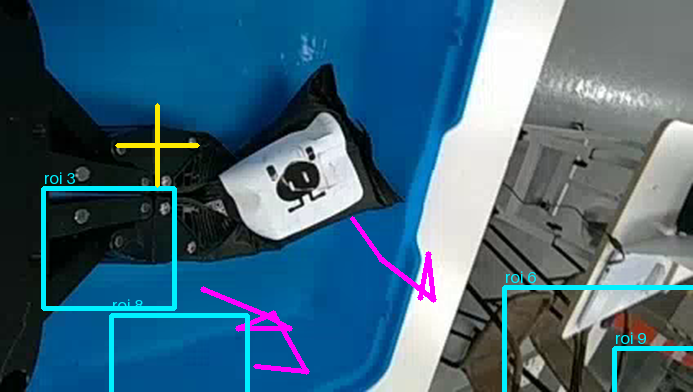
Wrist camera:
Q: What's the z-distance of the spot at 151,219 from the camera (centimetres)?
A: 13.5
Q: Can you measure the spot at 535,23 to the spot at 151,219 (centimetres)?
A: 34.1
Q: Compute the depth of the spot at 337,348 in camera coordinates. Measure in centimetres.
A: 27.5
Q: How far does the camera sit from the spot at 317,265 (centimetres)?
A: 29.0
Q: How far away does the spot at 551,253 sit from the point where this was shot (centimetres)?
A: 236.4
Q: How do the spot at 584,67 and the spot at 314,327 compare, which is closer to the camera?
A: spot at 314,327
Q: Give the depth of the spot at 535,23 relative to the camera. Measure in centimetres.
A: 31.2
